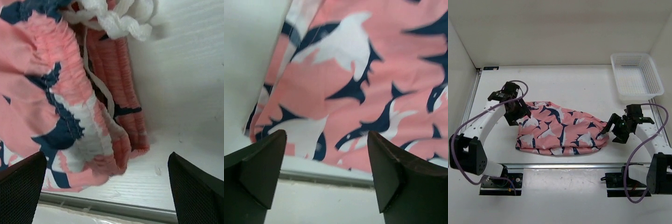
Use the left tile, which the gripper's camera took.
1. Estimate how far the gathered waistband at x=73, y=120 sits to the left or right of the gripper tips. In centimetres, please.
left 2.0 cm
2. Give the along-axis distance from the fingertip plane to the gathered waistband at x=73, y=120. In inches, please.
0.6 in
